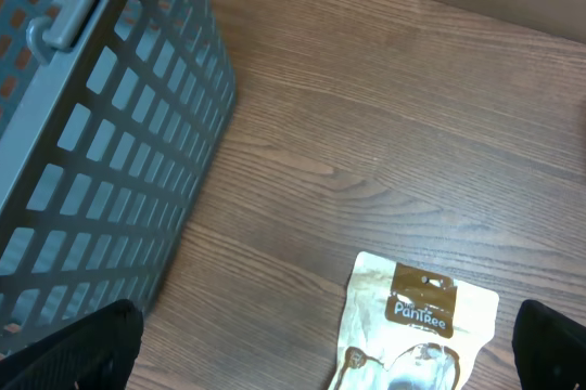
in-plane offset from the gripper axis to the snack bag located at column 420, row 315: Right: 10 cm; down: 20 cm
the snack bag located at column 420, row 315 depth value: 36 cm
